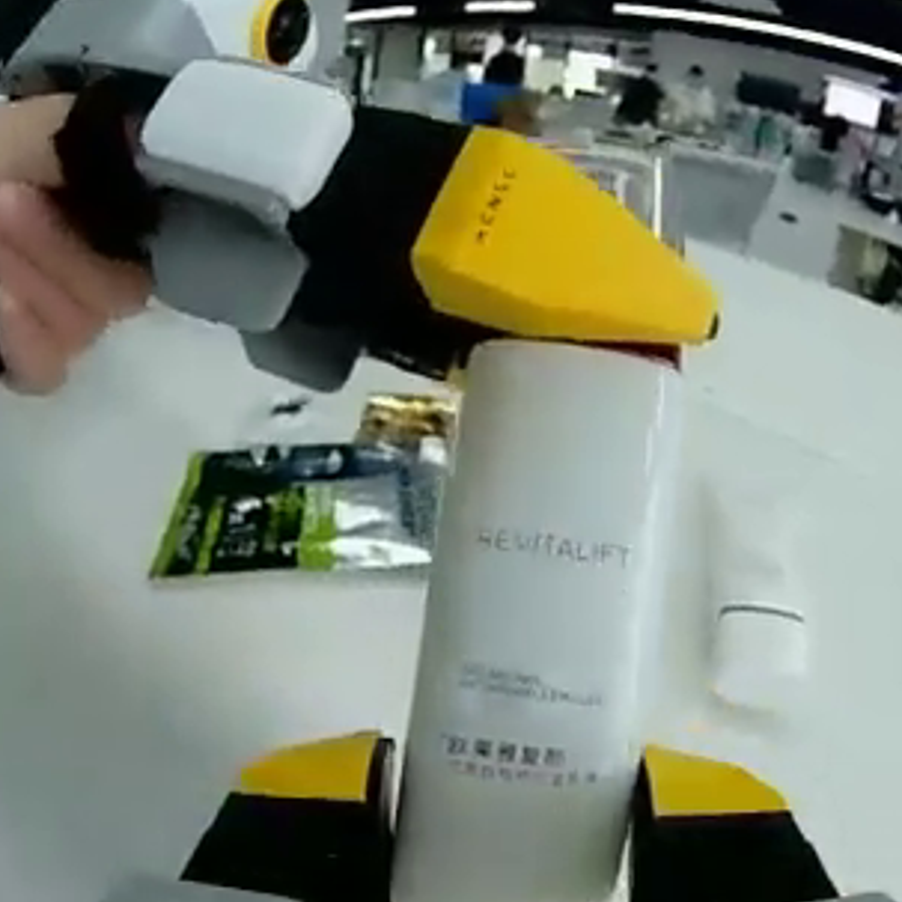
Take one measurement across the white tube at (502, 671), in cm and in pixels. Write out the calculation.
True size ≈ 3.4 cm
Edges: (421, 659), (642, 692)
Size in pixels = √((642 − 421)² + (692 − 659)²) = 223 px
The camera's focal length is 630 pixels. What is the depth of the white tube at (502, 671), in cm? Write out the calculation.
Depth = focal length × true size / size in pixels = 630 × 3.4 / 223 = 9.6 cm
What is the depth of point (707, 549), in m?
0.338
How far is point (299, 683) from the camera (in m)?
0.235
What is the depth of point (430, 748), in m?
0.088
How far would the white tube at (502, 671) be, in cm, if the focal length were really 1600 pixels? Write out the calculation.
Depth = focal length × true size / size in pixels = 1600 × 3.4 / 223 = 24.4 cm
